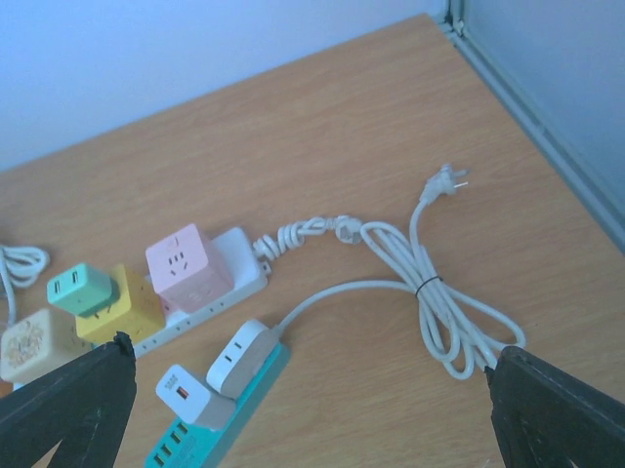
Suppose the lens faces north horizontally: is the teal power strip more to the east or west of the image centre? west
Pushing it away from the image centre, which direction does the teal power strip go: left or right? left
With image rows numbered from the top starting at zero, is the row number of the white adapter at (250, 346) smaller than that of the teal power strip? yes
